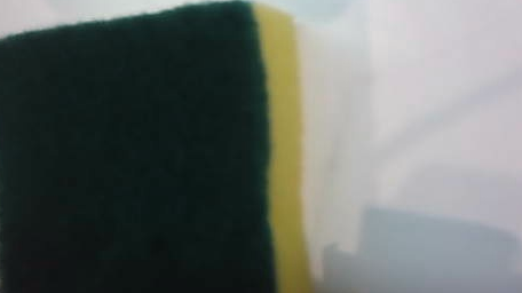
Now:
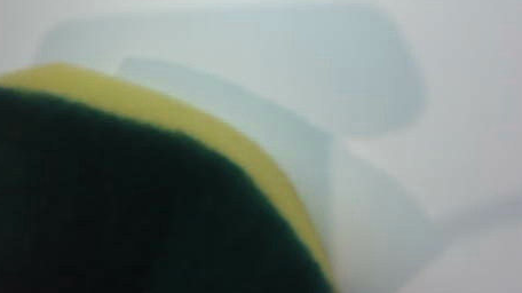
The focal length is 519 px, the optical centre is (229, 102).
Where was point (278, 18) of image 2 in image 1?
out of view
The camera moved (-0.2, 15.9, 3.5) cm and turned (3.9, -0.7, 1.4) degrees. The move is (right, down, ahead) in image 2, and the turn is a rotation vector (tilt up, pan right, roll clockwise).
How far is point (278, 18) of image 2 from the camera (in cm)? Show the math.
Same point in image 1: out of view, so can't triangulate
Depth ≈ 9.0 cm
